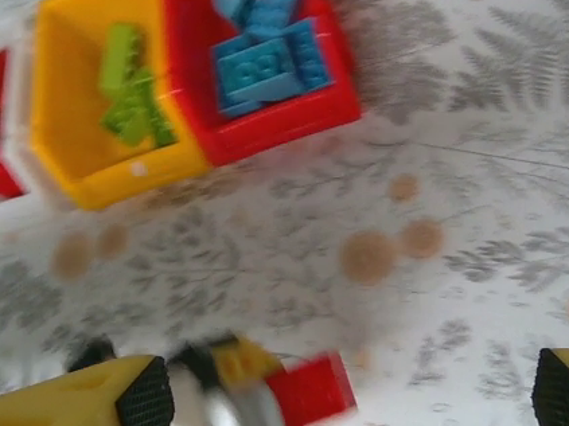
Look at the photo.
If the blue lego at column 277, row 2 were removed, would the number of items to the right of the gripper, from the camera's view, go down? no
If a tool sits on the left side of the blue lego at column 277, row 2 in the camera's view and pushes it sideways, will the blue lego at column 277, row 2 move away from the gripper? no
